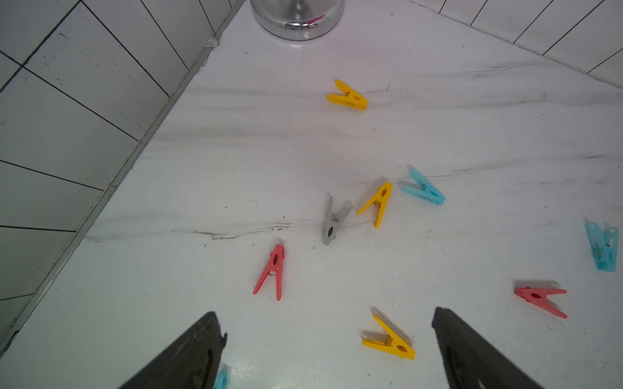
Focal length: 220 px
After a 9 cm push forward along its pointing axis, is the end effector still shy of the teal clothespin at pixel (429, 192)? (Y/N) Y
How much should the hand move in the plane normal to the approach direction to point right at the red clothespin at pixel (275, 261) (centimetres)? The alignment correction needed for the red clothespin at pixel (275, 261) in the end effector's frame is 5.1 cm to the left and 9.0 cm down.
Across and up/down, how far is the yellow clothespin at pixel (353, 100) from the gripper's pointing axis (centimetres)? You'd move 4.6 cm to the right and 6.1 cm up.
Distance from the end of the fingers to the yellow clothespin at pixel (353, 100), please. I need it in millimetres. Looks like 271 mm.
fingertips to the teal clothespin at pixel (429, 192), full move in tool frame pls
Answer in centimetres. The TCP reaches the teal clothespin at pixel (429, 192) after a tool-frame translation of 13.7 cm to the right, 3.3 cm down and 18.4 cm forward.
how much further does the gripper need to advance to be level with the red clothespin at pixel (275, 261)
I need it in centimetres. Close to 13.0 cm.
